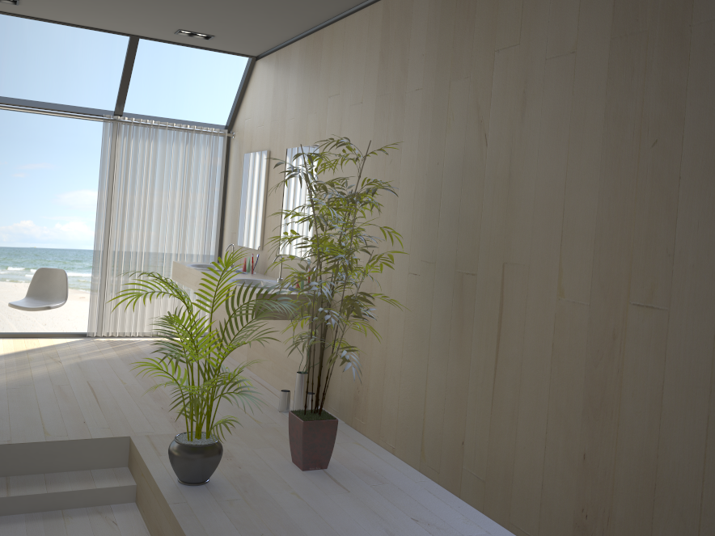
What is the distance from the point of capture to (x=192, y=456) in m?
3.35

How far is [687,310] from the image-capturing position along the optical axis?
2.47 meters

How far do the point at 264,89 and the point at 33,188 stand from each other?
37.1 feet

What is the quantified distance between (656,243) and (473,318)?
3.65ft

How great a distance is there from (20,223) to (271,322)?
12.2 m

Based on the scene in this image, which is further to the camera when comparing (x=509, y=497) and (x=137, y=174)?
(x=137, y=174)

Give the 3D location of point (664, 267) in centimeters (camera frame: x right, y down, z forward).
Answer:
(108, 0, 256)

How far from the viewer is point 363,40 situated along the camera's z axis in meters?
4.66

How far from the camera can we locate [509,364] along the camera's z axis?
10.7ft

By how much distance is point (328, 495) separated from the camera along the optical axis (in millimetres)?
3470

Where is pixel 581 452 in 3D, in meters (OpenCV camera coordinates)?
(0.88, 0.72, 2.89)

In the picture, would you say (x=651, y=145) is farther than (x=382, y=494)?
No

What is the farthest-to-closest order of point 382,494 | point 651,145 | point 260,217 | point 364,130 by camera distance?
point 260,217
point 364,130
point 382,494
point 651,145

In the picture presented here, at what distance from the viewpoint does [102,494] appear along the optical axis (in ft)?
12.3

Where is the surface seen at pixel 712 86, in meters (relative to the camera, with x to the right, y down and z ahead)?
(1.19, -0.61, 2.40)

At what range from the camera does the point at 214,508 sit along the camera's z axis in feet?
10.5

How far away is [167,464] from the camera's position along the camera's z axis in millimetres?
3682

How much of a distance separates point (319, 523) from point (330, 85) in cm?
310

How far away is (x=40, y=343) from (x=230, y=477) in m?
3.53

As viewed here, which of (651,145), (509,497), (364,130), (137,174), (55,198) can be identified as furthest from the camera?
(55,198)

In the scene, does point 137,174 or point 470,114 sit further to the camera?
point 137,174

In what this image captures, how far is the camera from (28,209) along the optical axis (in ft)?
51.5

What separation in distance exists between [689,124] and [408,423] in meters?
2.22
